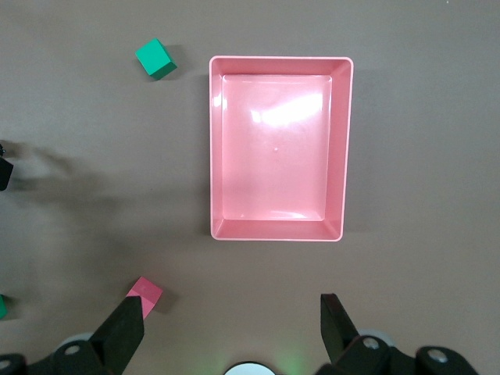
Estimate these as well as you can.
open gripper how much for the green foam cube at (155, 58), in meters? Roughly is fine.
0.05 m.
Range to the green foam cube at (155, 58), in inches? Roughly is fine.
22 in.
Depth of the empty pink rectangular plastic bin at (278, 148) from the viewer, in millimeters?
622 mm.
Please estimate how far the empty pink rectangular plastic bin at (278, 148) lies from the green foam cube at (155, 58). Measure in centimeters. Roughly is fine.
29 cm.
